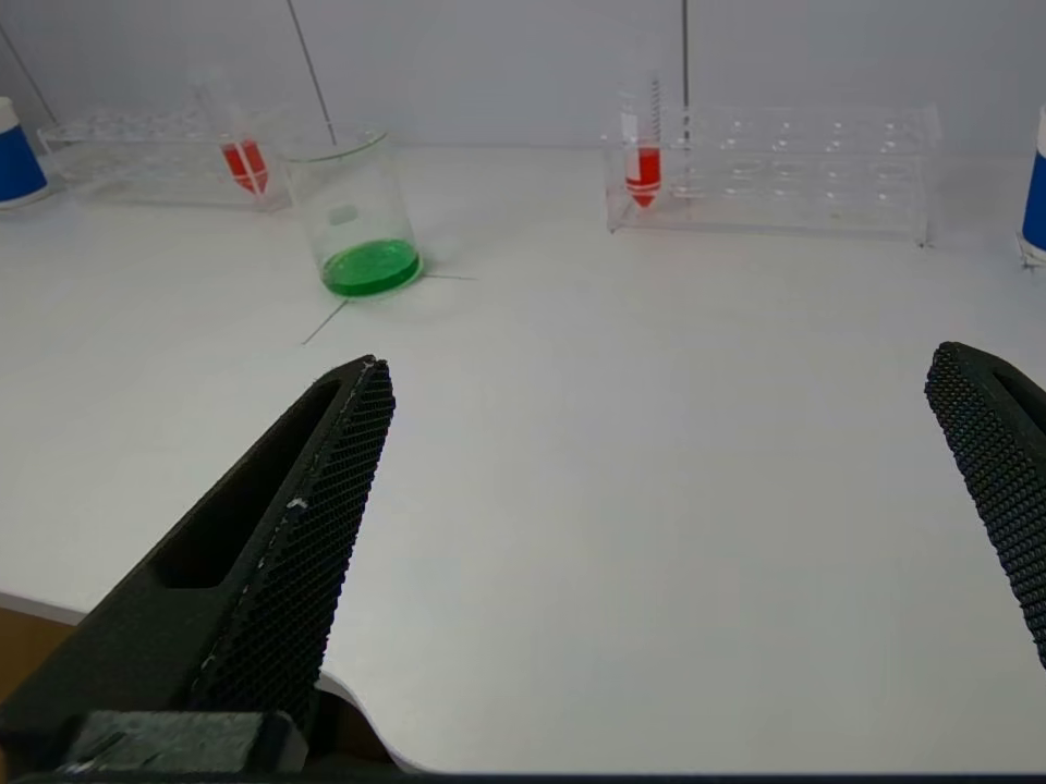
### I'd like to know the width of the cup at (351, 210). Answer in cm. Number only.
6.9

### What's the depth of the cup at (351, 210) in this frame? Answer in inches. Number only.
18.5

